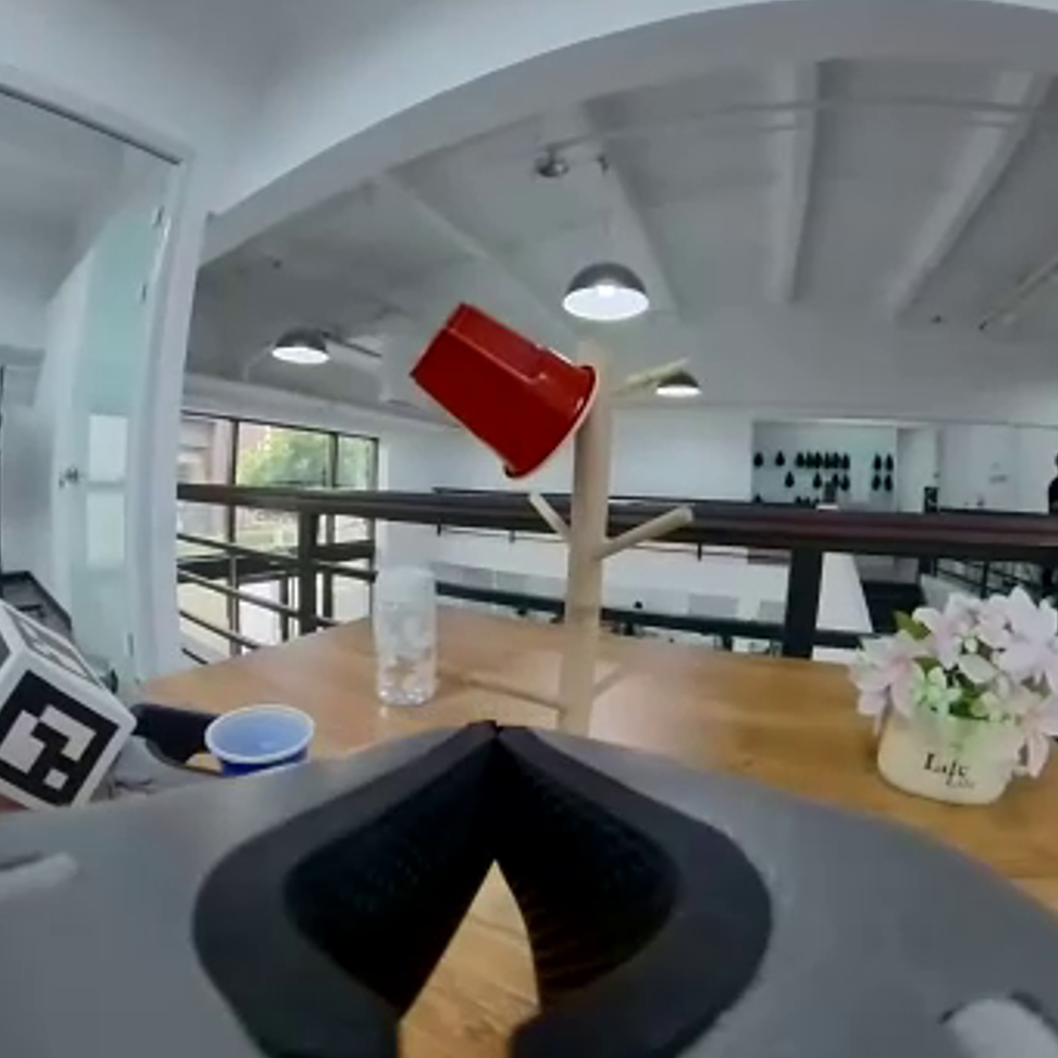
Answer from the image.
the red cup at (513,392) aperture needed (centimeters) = 5.1
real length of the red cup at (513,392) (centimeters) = 7.7
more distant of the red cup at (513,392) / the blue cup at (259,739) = blue cup
